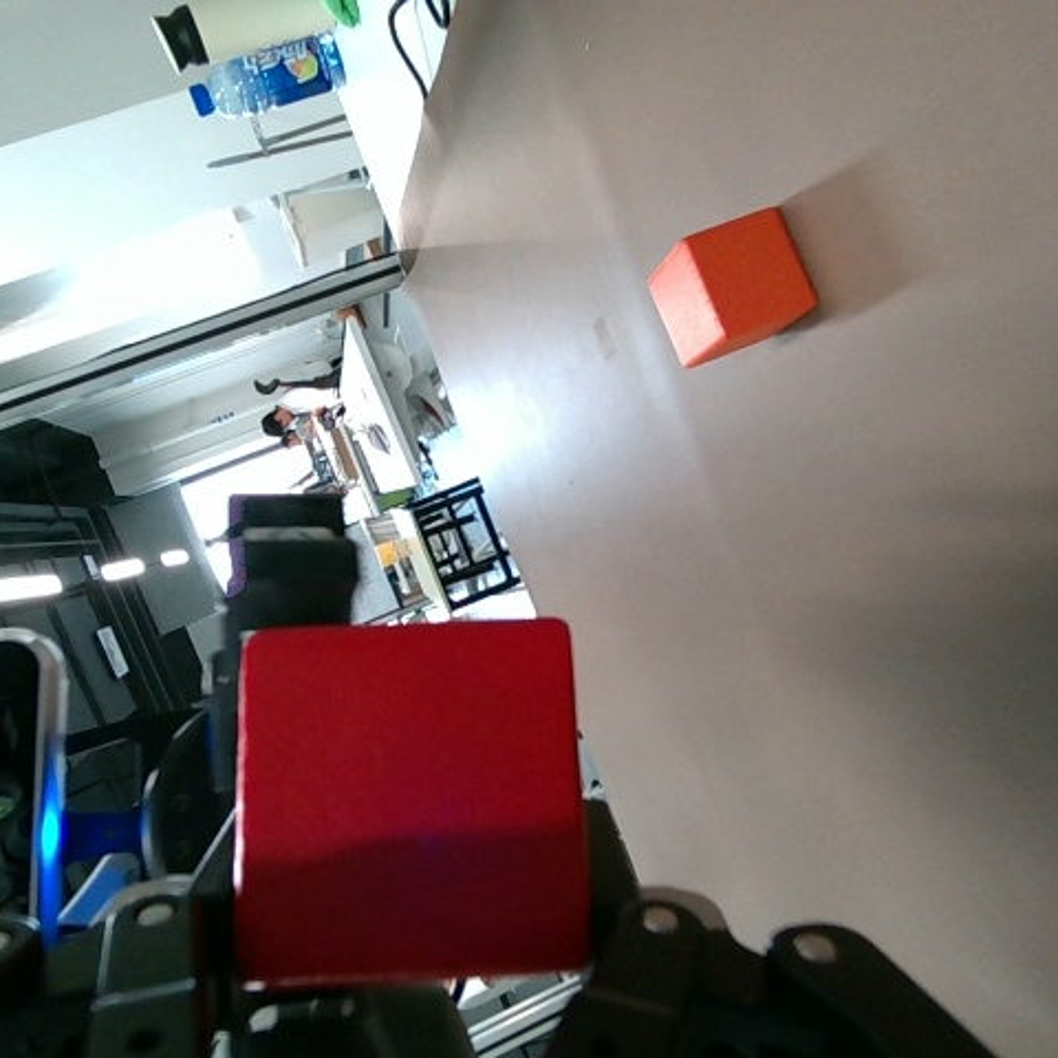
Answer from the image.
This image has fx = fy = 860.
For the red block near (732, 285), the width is 6.3 cm.
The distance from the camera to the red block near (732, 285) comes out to 37.1 cm.
